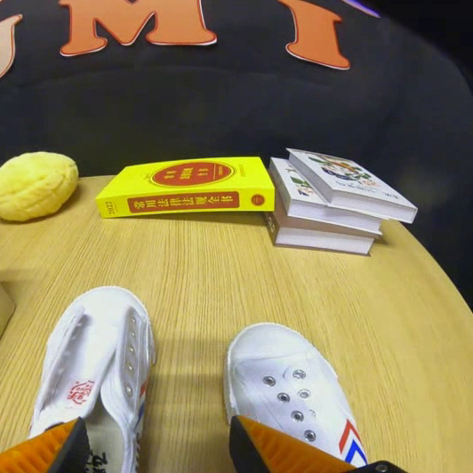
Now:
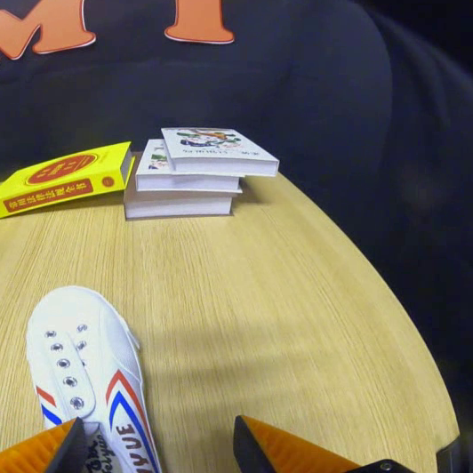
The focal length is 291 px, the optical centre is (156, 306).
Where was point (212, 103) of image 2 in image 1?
[331, 130]
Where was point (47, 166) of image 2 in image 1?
[170, 168]
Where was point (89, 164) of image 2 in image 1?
[229, 175]
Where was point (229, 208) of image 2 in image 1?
[368, 249]
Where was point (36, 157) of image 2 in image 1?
[146, 155]
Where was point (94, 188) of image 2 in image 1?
[241, 204]
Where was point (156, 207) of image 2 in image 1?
[303, 236]
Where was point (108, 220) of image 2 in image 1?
[252, 241]
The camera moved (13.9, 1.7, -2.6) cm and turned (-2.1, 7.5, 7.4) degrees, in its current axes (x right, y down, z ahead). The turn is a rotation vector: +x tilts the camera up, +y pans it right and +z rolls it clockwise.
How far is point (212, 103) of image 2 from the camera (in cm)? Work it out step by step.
In image 1: (331, 130)
Lens distortion: too large to triangulate
Depth: about 49.3 cm
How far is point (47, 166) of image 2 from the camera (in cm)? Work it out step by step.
In image 1: (170, 168)
Lens distortion: too large to triangulate
Depth: about 46.8 cm
